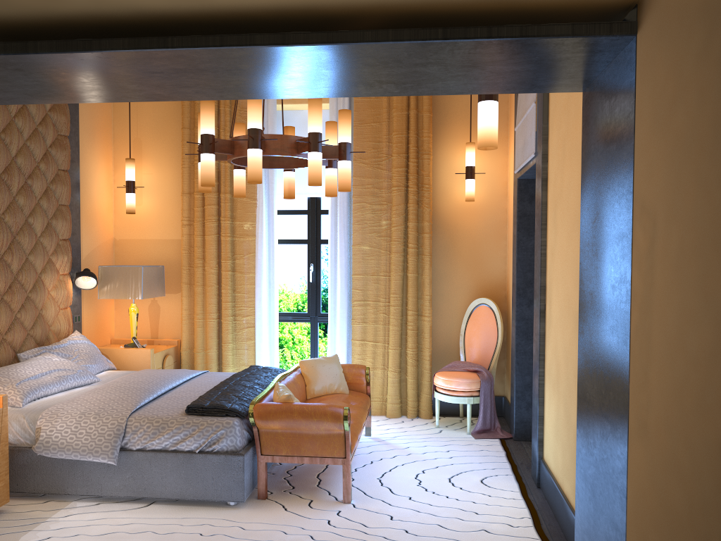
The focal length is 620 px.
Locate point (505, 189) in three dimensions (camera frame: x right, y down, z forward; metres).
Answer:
(1.37, -0.89, 5.90)

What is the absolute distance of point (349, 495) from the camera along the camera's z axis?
3.81 m

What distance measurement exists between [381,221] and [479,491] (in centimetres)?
274

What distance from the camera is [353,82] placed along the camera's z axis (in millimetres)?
2151

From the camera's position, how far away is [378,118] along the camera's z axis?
584 centimetres

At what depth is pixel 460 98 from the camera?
5908mm

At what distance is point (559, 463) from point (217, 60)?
2.90 meters

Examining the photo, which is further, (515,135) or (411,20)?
(515,135)

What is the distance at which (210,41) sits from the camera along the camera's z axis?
1.81 metres

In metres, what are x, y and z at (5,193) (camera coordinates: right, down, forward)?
(-2.57, -0.65, 4.52)

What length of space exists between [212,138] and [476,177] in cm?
288

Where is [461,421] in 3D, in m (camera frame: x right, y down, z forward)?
(0.93, 1.27, 5.76)

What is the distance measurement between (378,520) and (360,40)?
2718 millimetres

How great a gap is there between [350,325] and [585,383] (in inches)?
155

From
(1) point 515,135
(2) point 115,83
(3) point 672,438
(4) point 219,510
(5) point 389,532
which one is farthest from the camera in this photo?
(1) point 515,135

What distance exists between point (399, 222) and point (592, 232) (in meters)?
3.71

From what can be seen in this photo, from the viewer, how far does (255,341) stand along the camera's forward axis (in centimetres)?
603

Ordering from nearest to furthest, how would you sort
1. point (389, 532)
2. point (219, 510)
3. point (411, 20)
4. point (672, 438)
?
point (672, 438) < point (411, 20) < point (389, 532) < point (219, 510)

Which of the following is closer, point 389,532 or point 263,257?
point 389,532

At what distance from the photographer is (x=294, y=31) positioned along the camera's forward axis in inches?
75.6

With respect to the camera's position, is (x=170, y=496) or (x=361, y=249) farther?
(x=361, y=249)

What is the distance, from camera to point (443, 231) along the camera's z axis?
5969mm

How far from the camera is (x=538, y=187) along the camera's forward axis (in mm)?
4124
